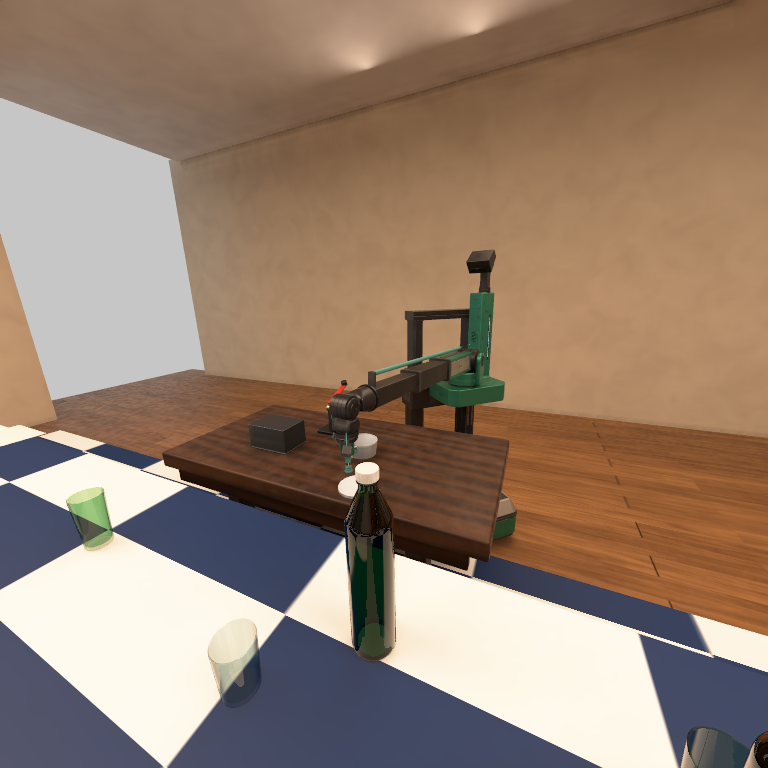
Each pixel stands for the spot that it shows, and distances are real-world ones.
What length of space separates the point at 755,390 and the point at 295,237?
5.254 m

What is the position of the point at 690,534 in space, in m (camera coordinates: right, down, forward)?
(1.722, 0.845, 1.823)

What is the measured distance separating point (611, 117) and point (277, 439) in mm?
3882

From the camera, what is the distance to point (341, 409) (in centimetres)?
84.0

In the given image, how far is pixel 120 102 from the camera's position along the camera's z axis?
349.4 cm

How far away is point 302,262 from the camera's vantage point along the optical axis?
4.539m

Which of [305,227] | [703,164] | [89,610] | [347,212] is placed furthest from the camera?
[305,227]

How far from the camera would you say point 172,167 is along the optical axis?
5087mm

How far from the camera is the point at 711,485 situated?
2.270 m

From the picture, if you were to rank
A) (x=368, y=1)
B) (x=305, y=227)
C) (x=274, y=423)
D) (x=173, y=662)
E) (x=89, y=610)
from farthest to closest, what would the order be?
1. (x=305, y=227)
2. (x=368, y=1)
3. (x=274, y=423)
4. (x=89, y=610)
5. (x=173, y=662)

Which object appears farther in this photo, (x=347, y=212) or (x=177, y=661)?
(x=347, y=212)

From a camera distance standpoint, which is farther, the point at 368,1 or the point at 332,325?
the point at 332,325

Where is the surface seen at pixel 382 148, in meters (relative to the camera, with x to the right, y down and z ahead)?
(-0.017, -2.700, 3.722)

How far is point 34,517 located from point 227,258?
5042 millimetres

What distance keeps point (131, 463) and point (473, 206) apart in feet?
12.262

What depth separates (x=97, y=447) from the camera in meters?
2.047

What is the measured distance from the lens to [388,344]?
14.123ft

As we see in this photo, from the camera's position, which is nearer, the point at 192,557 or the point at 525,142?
the point at 192,557

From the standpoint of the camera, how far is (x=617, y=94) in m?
2.811

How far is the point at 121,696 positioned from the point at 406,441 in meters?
0.956

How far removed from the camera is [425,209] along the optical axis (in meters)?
3.693

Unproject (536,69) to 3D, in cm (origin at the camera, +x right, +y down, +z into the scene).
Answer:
(140.5, -289.8, 299.1)

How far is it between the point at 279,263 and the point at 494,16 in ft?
11.182
